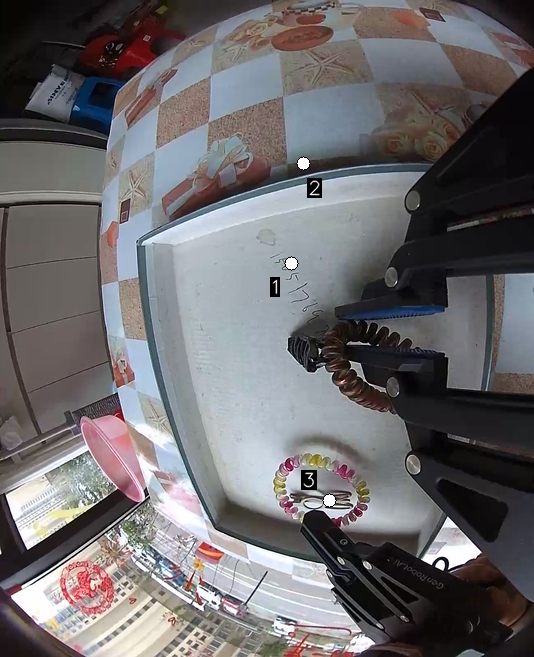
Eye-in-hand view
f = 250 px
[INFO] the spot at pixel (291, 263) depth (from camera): 147 mm.
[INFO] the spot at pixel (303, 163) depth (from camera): 131 mm.
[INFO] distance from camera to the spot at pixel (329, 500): 172 mm.
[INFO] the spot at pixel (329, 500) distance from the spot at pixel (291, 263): 183 mm.
